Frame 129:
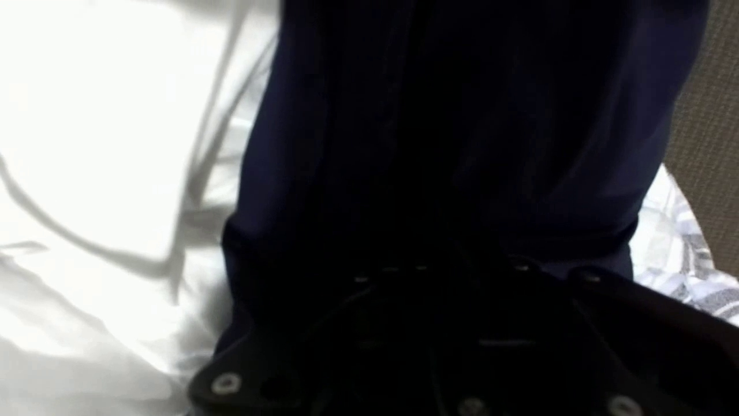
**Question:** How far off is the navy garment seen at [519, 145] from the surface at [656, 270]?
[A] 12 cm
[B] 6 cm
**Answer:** A

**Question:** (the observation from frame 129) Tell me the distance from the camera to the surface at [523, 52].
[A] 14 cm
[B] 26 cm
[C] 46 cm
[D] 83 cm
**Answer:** A

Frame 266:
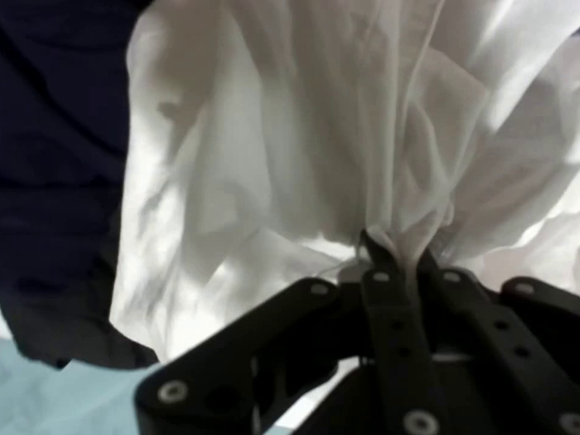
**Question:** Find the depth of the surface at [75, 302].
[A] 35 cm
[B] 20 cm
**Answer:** A

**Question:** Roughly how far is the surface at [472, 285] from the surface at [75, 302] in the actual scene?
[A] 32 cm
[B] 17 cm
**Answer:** A

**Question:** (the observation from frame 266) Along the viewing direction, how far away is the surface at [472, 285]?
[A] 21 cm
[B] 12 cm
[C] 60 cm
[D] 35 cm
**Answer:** B

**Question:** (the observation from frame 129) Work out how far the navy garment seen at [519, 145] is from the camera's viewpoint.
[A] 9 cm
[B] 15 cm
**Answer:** B

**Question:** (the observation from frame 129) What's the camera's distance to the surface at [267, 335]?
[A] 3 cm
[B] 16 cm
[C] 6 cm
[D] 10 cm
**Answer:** D

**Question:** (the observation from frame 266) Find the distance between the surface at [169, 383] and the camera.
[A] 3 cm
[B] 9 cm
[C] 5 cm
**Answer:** B

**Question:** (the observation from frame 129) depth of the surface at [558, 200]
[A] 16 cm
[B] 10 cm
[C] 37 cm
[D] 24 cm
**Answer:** A

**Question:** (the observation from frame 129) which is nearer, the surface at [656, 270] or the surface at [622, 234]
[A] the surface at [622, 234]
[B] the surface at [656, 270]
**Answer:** A

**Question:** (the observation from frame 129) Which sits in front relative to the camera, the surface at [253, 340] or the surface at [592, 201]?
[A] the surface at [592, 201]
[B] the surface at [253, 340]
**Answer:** B

